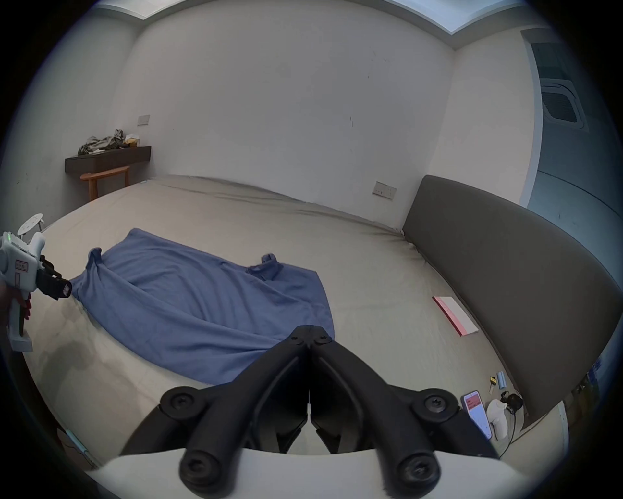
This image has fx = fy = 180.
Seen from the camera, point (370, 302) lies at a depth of 512 millimeters.
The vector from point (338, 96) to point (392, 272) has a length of 1151 millimeters.
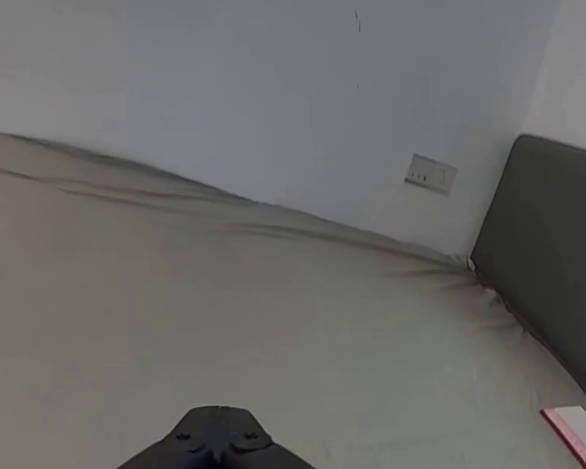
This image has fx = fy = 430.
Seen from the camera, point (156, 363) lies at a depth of 544 millimeters.
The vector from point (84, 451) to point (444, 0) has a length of 1483 millimeters.
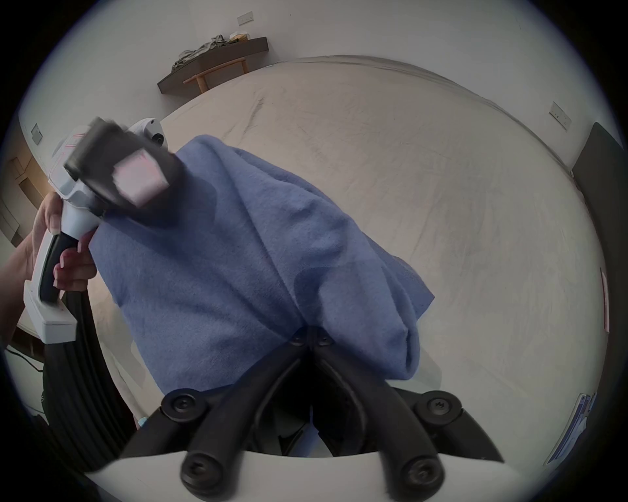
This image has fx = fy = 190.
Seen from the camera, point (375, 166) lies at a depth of 180 millimeters.
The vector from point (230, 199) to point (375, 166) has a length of 149 millimeters.
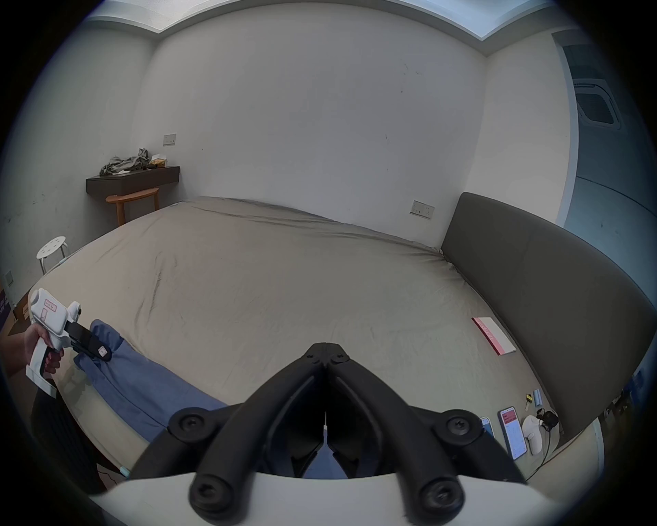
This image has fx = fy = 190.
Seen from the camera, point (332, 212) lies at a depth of 1338 millimeters.
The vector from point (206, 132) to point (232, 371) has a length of 1636 millimeters.
